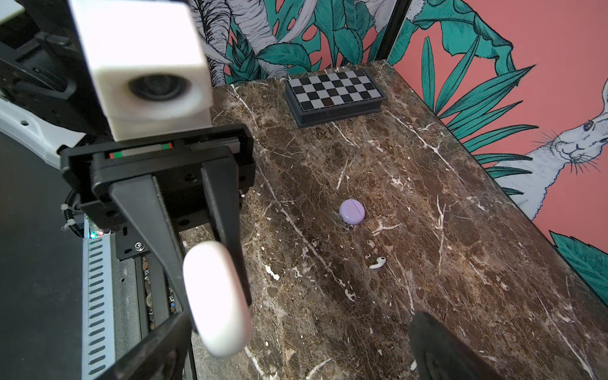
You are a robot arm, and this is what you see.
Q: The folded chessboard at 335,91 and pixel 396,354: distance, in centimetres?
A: Somewhere around 53.5cm.
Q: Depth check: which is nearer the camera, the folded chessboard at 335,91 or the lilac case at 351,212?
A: I'd say the lilac case.
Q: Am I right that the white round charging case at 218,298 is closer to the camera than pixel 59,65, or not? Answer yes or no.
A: Yes.
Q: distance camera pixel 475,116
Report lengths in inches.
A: It's about 23.4in away.
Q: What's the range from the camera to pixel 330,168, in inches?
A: It's 19.8in away.
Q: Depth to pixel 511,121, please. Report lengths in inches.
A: 20.9in, roughly.
